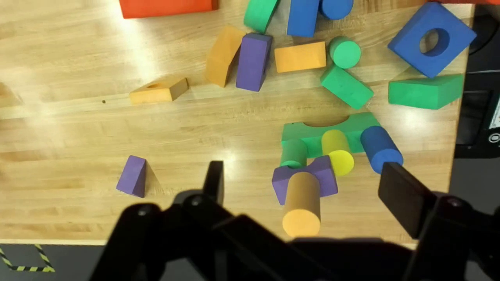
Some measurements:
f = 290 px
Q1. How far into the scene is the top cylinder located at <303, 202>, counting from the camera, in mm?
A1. I'd estimate 286 mm.

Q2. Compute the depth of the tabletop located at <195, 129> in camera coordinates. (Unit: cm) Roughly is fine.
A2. Its depth is about 56 cm.

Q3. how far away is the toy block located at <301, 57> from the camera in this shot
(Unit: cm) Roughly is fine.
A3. Looks like 43 cm.

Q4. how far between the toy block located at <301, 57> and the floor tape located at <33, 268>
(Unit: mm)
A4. My estimate is 2966 mm.

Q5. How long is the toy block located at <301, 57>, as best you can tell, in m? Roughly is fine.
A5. I'd guess 0.08 m.

